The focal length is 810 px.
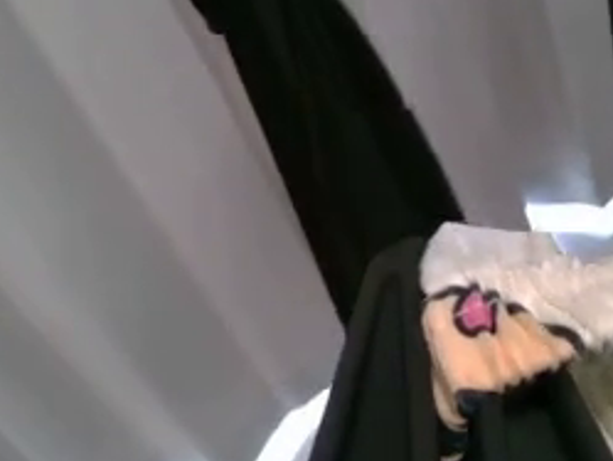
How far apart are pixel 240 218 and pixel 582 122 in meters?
0.55

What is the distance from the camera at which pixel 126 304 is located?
1.02 m

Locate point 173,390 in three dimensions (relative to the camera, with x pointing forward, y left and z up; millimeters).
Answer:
(1089, 180, -221)

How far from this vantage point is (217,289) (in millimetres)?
1067

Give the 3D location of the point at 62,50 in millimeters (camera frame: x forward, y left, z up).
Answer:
(881, 258, 190)

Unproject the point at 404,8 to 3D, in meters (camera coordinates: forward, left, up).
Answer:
(1.019, -0.127, 0.279)

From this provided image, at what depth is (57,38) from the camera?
2.869 ft

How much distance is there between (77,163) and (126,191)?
66mm

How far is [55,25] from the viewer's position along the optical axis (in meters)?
0.87

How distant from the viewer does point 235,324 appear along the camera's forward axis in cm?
109.7

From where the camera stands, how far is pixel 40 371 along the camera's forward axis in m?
1.03

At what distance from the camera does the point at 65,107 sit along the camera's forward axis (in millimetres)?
905

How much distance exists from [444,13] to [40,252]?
1.922ft

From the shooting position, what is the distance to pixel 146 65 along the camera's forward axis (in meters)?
0.92

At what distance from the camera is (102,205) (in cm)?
96.3
